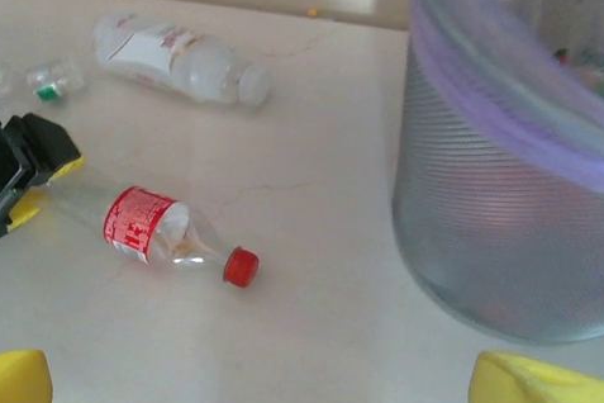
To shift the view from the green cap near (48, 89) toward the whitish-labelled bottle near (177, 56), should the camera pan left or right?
right
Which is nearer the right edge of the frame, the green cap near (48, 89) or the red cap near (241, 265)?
the red cap
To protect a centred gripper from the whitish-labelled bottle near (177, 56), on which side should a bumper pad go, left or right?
left
